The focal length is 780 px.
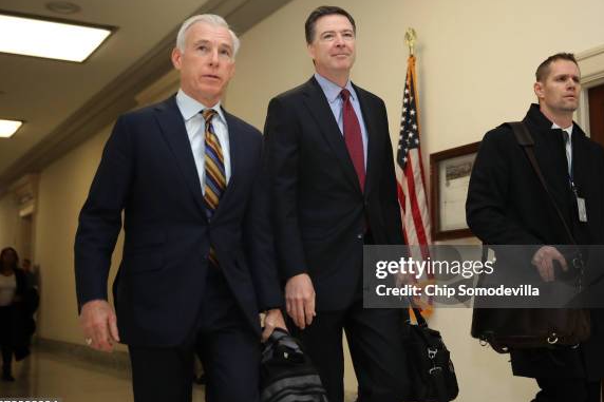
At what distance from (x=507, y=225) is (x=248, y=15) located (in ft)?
19.1

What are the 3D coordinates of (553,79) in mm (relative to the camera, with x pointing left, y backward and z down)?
(-1147, -3570, -553)

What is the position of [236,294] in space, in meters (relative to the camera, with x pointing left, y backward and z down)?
(0.21, -2.46, 0.29)

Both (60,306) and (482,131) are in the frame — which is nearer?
(482,131)

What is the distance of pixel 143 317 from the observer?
2.44 m

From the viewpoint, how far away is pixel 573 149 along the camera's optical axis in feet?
11.6

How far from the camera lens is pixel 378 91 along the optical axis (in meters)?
6.64

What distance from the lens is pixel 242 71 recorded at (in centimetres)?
909

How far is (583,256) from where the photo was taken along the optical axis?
332cm

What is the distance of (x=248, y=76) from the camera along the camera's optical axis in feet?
29.1

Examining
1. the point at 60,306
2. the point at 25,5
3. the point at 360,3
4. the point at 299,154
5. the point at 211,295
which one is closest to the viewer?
the point at 211,295

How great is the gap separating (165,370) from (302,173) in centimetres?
101

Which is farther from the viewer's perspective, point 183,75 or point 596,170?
point 596,170

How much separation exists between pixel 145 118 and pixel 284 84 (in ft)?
18.0

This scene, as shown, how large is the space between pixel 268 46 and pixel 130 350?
20.8 ft

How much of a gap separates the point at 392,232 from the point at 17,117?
12.0 m

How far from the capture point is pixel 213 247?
2.49 metres

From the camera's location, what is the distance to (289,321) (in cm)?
299

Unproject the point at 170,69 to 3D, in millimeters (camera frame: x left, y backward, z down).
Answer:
(1758, -10508, -1765)

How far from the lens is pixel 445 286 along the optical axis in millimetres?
5770

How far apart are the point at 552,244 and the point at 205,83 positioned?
1677mm

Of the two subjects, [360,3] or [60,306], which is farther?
[60,306]

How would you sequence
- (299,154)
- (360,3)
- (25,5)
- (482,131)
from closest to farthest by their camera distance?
1. (299,154)
2. (482,131)
3. (360,3)
4. (25,5)
